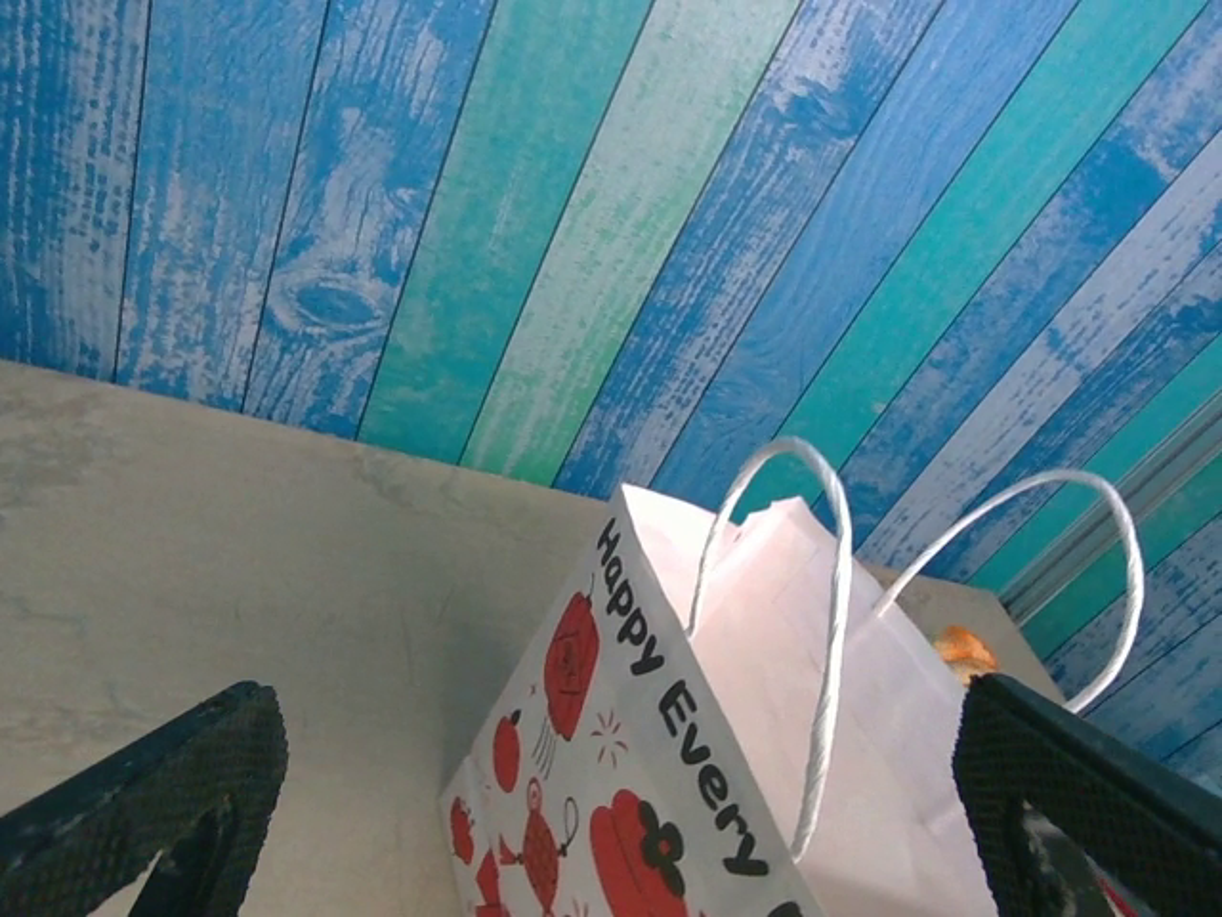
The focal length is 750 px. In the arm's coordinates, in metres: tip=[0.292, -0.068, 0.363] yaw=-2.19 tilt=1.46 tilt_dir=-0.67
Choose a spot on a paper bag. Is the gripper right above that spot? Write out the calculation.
Paper bag: at (764, 726)
Going straight down, the gripper lands: below the picture
Gap right in the picture ≈ 0.161 m
Gap up in the picture ≈ 0.170 m
Picture right, in the arm's axes = (cos(yaw), sin(yaw)) = (cos(-2.19), sin(-2.19)) = (-0.580, -0.814)
Picture up, in the arm's axes = (-sin(yaw), cos(yaw)) = (0.814, -0.580)
Move = gap right × picture right + gap up × picture up = 0.161 × (-0.580, -0.814) + 0.170 × (0.814, -0.580) = (0.045, -0.230) m
Goal = tip + move = (0.292, -0.068) + (0.045, -0.230) = (0.337, -0.298) m
Distance to move = √(0.045² + (-0.230)²) = 0.234 m
Lined up (within 0.02 m)? 0.234 ≥ 0.02, so no
